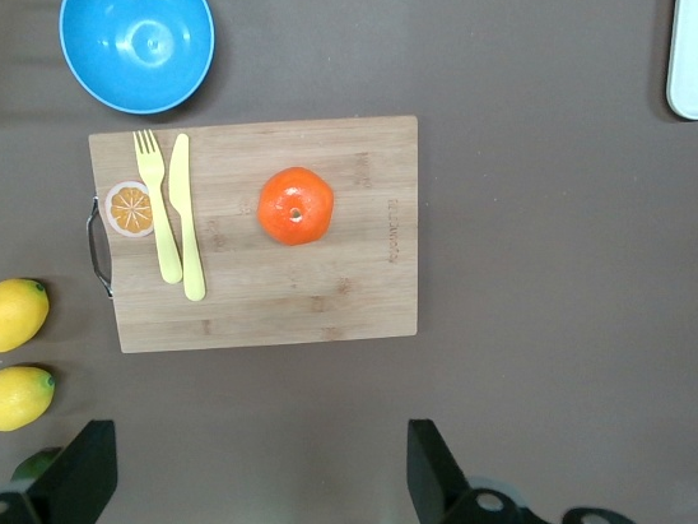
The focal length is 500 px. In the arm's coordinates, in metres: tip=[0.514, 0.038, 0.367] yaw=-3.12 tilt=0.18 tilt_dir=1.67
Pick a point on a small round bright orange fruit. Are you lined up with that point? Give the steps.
Small round bright orange fruit: pixel (294, 212)
Spot straight below the gripper: (278, 222)
Error right in the picture ≈ 0.015 m
Error up in the picture ≈ 0.009 m
Picture right, in the arm's axes = (cos(yaw), sin(yaw)) = (cos(-3.12), sin(-3.12)) = (-1.000, -0.022)
Picture up, in the arm's axes = (-sin(yaw), cos(yaw)) = (0.022, -1.000)
Move = error right * picture right + error up * picture up = 0.015 * (-1.000, -0.022) + 0.009 * (0.022, -1.000) = (-0.015, -0.009) m
New position = tip + move = (0.514, 0.038) + (-0.015, -0.009) = (0.499, 0.029) m
Distance to move = sqrt((-0.015)^2 + (-0.009)^2) = 0.017 m
Lined up (within 0.02 m)? 0.017 < 0.02, so yes
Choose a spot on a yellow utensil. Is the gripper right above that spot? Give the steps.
Yellow utensil: pixel (150, 158)
Spot straight below the gripper: (278, 222)
Error right in the picture ≈ -0.127 m
Error up in the picture ≈ 0.056 m
Picture right, in the arm's axes = (cos(yaw), sin(yaw)) = (cos(-3.12), sin(-3.12)) = (-1.000, -0.022)
Picture up, in the arm's axes = (-sin(yaw), cos(yaw)) = (0.022, -1.000)
Move = error right * picture right + error up * picture up = -0.127 * (-1.000, -0.022) + 0.056 * (0.022, -1.000) = (0.128, -0.053) m
New position = tip + move = (0.514, 0.038) + (0.128, -0.053) = (0.642, -0.015) m
Distance to move = sqrt(0.128^2 + (-0.053)^2) = 0.139 m
Lined up (within 0.02 m)? 0.139 >= 0.02, so no
